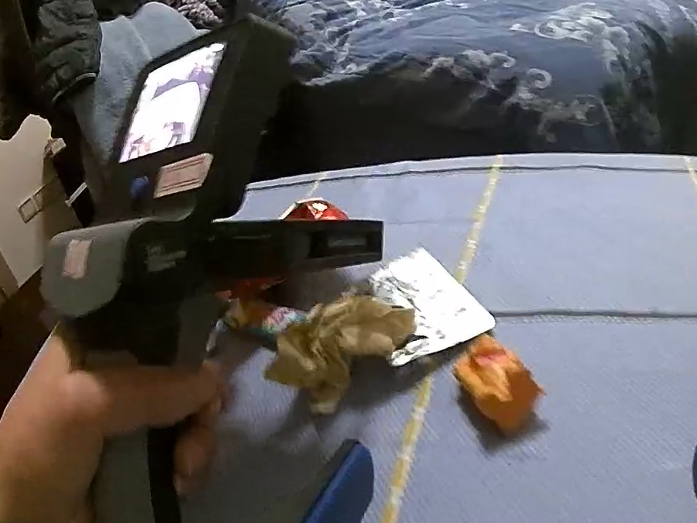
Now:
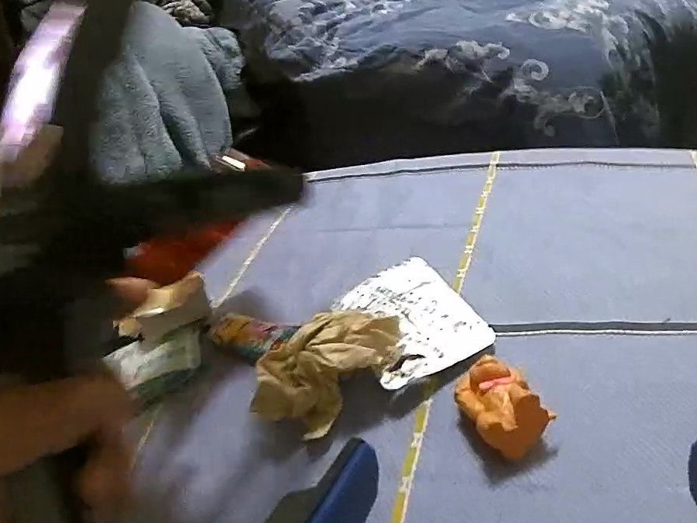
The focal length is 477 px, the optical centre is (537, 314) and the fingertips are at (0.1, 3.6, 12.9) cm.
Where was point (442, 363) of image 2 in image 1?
[443, 344]
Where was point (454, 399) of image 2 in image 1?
[454, 375]
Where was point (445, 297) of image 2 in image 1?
[448, 286]
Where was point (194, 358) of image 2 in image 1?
[211, 340]
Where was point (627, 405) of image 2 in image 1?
[616, 392]
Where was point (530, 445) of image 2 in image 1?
[523, 418]
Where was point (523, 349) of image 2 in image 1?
[519, 334]
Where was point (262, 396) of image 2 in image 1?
[279, 364]
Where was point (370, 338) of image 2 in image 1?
[384, 326]
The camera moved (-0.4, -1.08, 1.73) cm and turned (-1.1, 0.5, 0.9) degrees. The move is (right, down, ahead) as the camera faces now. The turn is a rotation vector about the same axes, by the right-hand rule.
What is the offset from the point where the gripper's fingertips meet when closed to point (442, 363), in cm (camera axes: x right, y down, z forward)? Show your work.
Same point in image 1: (443, 344)
Lens distortion: small
Without the rotation = (443, 344) rotated by (1.1, -0.5, -0.9) degrees = (439, 336)
Disparity in y = 336 - 363 = -27 px
Pixels from centre = 336 - 314 = 22 px
Depth = (focal length * move down - pixels from centre * move ahead) / disparity = (477 * (-1.08) - 22 * 1.73) / (-27) = (-515.16 - 38.06) / (-27) = -553.22 / (-27) = 20.5 cm
Right of the camera = (x - centre x) * depth / focal length = (442 - 537) * 20.5 / 477 = -4.1 cm
Down from the camera = (y - centre y) * depth / focal length = (363 - 314) * 20.5 / 477 = 2.1 cm
From the fingertips = (right, down, depth) - fingertips = (-4.1, 2.1, 20.5) - (0.1, 3.6, 12.9) = (-4.2, -1.5, 7.6) cm
Between the fingers? no
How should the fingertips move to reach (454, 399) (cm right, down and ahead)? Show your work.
Same point in image 1: (454, 375)
Lens distortion: small
Without the rotation = (454, 375) rotated by (1.1, -0.5, -0.9) degrees = (451, 367)
Disparity in y = 367 - 399 = -32 px
Pixels from centre = 367 - 314 = 53 px
Depth = (focal length * move down - pixels from centre * move ahead) / disparity = (477 * (-1.08) - 53 * 1.73) / (-32) = (-515.16 - 91.69) / (-32) = -606.85 / (-32) = 19.0 cm
Right of the camera = (x - centre x) * depth / focal length = (454 - 537) * 19.0 / 477 = -3.3 cm
Down from the camera = (y - centre y) * depth / focal length = (399 - 314) * 19.0 / 477 = 3.4 cm
From the fingertips = (right, down, depth) - fingertips = (-3.3, 3.4, 19.0) - (0.1, 3.6, 12.9) = (-3.4, -0.2, 6.1) cm
Between the fingers? no
